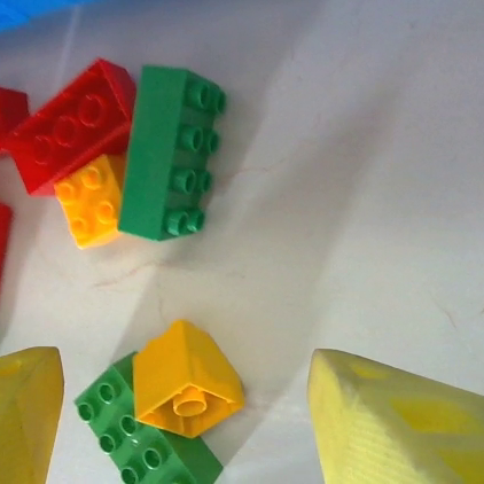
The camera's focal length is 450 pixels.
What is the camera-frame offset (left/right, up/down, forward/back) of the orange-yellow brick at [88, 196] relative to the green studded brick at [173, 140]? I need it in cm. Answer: left: 3.7 centimetres, down: 1.9 centimetres, forward: 3.2 centimetres
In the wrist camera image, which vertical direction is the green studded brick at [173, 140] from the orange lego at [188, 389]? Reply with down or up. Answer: up
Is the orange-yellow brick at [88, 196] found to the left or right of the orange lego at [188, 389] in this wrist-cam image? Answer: left
